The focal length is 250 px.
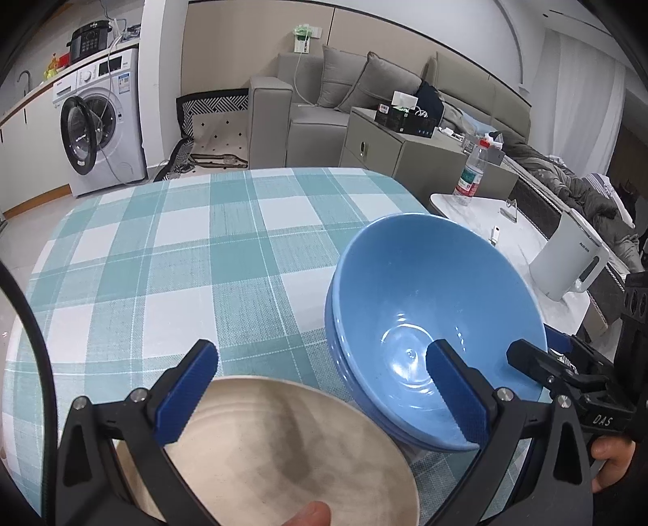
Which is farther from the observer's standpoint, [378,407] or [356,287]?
[356,287]

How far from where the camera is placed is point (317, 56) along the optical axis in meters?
1.222

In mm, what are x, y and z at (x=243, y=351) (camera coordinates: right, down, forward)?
(-68, 71, 199)

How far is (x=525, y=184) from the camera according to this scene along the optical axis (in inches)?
42.03

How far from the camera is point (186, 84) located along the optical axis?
3.987 ft

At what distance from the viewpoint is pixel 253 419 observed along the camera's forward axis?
0.488ft

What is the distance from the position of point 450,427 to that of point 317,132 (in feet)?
4.119

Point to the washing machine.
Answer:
(103, 117)

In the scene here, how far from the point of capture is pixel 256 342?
207mm

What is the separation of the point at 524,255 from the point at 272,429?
797 millimetres

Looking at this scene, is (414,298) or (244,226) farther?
(244,226)

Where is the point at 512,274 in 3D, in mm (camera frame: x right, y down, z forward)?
(161, 4, 165)

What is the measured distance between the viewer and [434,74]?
1444 millimetres

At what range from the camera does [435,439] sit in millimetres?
85

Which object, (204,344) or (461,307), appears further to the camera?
(461,307)

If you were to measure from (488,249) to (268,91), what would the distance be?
1.108 m

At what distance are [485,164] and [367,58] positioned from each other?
3.187ft

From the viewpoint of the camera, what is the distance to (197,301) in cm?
22.4

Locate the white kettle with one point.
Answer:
(569, 263)
